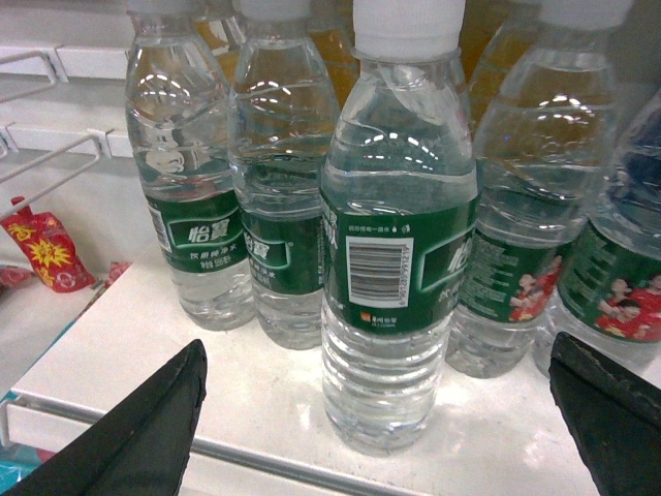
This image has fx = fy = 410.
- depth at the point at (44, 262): 66 centimetres.
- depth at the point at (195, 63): 21 centimetres.
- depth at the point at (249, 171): 21 centimetres.
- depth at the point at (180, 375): 9 centimetres.
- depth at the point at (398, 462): 24 centimetres.
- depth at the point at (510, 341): 25 centimetres.
